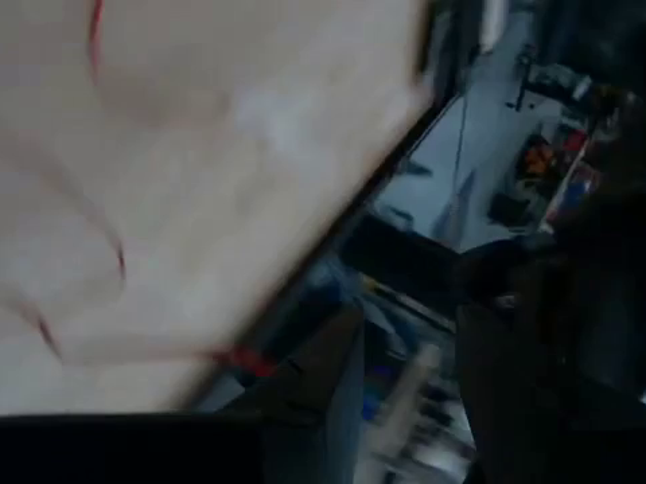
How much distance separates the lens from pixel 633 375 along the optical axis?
128 mm

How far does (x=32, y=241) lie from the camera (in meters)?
0.26

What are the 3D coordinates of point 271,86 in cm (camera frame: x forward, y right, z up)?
(35.3, -4.0, 12.3)

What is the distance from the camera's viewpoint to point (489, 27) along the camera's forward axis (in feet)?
2.05

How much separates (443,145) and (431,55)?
2856 millimetres

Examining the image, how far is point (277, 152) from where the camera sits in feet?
1.31

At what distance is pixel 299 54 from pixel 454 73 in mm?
334

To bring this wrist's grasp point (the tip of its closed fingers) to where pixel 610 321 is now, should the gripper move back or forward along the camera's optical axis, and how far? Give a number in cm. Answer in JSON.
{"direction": "forward", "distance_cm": 2.1}

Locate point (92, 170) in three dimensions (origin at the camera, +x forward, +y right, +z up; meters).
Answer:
(0.268, -0.133, 0.042)

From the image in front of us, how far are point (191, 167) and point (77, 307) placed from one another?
121 millimetres

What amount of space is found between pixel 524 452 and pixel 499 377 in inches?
0.46

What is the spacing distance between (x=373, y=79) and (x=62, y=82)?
0.32 m

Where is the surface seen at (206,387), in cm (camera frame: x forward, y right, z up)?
(47.1, -12.1, -15.3)

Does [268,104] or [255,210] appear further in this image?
[255,210]

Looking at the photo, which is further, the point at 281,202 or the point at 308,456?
the point at 281,202

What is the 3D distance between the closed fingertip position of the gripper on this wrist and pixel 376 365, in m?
2.28

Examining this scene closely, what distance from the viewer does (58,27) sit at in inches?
8.65

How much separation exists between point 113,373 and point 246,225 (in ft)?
0.54

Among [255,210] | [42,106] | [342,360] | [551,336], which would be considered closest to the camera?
[342,360]

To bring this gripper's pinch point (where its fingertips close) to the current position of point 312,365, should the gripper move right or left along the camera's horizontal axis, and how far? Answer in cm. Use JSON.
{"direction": "left", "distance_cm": 2.3}

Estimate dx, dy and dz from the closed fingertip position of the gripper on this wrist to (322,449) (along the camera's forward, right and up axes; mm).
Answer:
(-54, -22, -6)

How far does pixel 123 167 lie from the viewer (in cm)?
28.4

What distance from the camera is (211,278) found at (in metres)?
0.41

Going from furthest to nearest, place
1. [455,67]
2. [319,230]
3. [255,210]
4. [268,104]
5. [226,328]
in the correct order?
[455,67] > [319,230] > [226,328] > [255,210] > [268,104]

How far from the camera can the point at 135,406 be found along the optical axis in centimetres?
41.2

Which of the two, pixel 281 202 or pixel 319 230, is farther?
pixel 319 230

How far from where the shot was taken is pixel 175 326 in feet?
1.32
